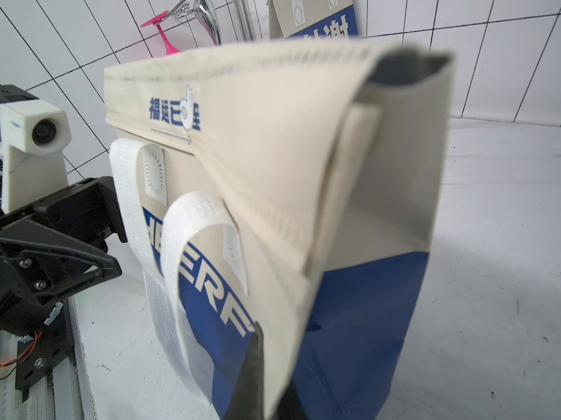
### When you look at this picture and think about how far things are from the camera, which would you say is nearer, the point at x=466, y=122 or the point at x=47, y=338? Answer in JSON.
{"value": "point at x=47, y=338"}

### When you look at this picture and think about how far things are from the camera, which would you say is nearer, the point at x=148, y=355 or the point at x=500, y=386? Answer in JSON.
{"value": "point at x=500, y=386"}

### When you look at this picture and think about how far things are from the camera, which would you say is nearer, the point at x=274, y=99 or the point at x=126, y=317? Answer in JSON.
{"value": "point at x=274, y=99"}

